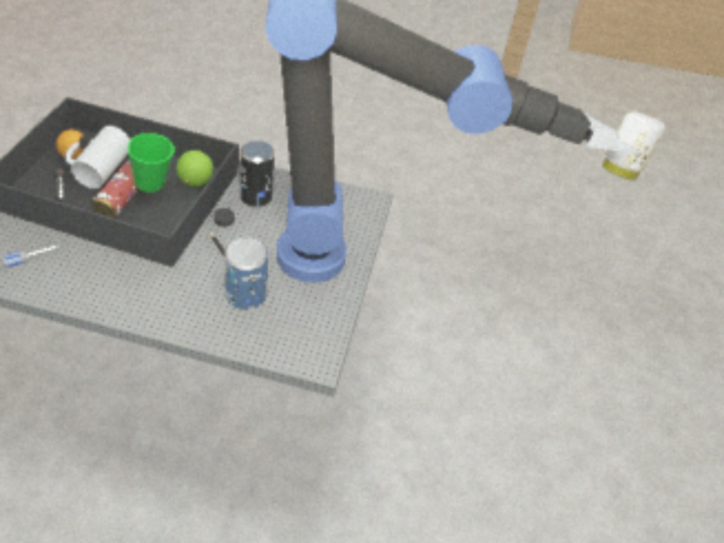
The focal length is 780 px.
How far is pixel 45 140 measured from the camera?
1.551 m

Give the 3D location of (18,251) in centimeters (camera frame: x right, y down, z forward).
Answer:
(-61.7, -3.7, 134.0)

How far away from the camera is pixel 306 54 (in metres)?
1.077

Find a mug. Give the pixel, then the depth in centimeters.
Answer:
[100, 156], 145.8 centimeters

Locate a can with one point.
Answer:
(255, 173)

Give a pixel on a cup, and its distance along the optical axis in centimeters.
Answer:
[149,151], 146.4 centimeters

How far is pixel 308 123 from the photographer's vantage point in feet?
3.872

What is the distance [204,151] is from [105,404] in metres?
0.964

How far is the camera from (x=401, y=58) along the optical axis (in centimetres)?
114.0

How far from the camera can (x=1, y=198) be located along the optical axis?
4.601ft

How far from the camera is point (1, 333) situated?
7.547 ft

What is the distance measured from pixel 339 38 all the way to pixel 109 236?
58.2 centimetres

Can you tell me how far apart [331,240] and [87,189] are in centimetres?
53.2

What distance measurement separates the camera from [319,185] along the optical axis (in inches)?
50.10

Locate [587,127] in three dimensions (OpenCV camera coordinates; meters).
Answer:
(0.340, -0.222, 1.223)

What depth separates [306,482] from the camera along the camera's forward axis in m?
2.101

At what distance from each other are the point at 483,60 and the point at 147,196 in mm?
700
